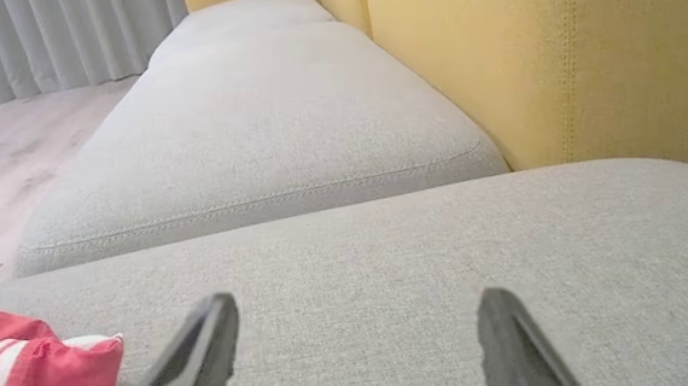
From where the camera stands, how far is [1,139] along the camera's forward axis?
270.5 centimetres

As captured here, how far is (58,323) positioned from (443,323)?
0.746 feet

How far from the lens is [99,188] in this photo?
664 mm

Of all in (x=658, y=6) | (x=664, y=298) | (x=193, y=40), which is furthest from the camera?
(x=193, y=40)

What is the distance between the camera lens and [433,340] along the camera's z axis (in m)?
0.280

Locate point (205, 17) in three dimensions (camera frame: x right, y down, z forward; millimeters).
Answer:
(-501, -630, 2245)

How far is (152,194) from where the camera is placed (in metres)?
0.637

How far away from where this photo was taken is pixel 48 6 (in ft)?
11.364

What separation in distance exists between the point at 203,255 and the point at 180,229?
0.639 ft

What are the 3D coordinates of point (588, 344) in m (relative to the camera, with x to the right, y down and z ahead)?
(0.111, 0.069, 0.263)

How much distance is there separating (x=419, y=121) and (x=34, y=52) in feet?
11.380

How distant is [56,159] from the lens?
2218 millimetres

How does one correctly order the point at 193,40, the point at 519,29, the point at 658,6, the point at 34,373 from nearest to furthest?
the point at 34,373
the point at 658,6
the point at 519,29
the point at 193,40

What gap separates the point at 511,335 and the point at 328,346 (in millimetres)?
204

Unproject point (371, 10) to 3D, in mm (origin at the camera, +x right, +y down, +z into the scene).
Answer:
(69, -463, 1585)

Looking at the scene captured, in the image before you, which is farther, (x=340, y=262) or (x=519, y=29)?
(x=519, y=29)

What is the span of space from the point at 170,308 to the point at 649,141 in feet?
1.627

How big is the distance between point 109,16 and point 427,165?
3.374m

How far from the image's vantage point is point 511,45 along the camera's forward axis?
0.656 m

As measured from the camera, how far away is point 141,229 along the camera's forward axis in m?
0.605

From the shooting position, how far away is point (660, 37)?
1.848ft

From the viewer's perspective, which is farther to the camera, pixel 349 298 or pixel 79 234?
pixel 79 234

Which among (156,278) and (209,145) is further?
(209,145)
